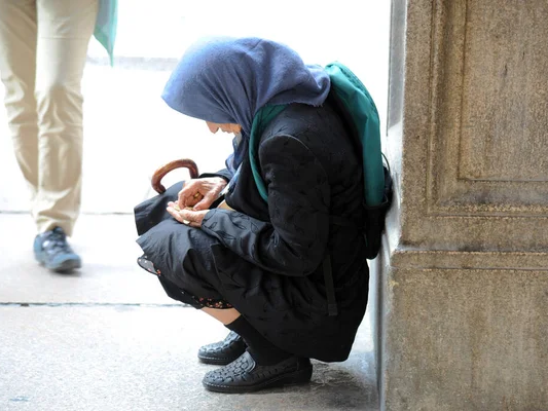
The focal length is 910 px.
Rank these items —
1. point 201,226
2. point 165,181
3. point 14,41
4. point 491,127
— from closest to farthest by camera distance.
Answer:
point 491,127
point 201,226
point 14,41
point 165,181

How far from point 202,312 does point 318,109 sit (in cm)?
124

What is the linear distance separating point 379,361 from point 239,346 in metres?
0.55

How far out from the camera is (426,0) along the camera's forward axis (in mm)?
2227

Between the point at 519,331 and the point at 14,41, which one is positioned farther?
the point at 14,41

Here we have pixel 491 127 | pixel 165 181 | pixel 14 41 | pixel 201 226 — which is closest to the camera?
pixel 491 127

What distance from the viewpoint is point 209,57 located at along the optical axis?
2.62 meters

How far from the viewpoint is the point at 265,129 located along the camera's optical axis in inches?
101

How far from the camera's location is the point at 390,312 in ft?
7.97

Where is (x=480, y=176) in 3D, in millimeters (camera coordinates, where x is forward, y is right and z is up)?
(2362, 536, 76)

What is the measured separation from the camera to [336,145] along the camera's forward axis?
257 centimetres

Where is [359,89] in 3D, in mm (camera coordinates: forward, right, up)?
(2691, 253, 343)

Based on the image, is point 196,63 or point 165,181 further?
point 165,181

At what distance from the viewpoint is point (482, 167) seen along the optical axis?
92.8 inches

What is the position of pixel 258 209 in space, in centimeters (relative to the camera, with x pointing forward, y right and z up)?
(269, -5, -1)

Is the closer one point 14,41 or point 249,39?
point 249,39

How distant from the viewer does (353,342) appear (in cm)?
297

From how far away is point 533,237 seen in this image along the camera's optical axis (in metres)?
2.37

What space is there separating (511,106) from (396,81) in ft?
1.61

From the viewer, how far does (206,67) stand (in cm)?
262

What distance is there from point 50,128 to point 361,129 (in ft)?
5.73

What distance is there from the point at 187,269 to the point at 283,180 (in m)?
0.43

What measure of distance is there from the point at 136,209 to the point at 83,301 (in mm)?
708
